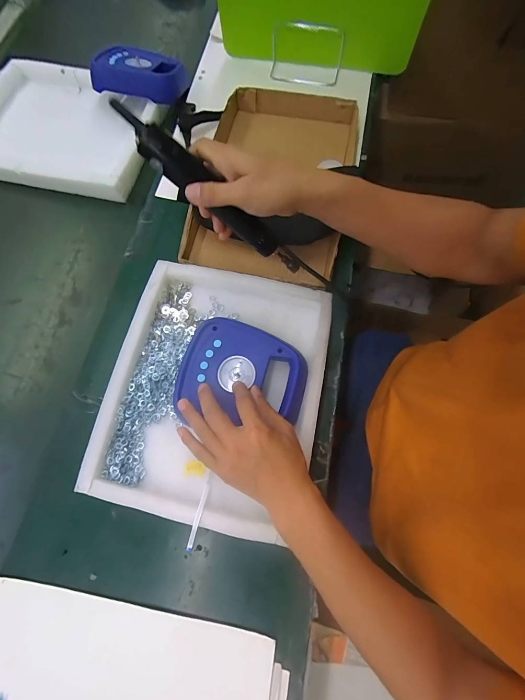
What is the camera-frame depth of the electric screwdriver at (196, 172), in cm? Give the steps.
Edge pixels: (111, 107), (278, 244)
Real size across the view ~ 26.4 cm
Size in the image = sqrt((278 - 111)**2 + (244 - 107)**2) = 216 px
Focal length ~ 310 px
Depth = focal length * real size / size in the image = 310 * 26.4 / 216 = 37.9 cm
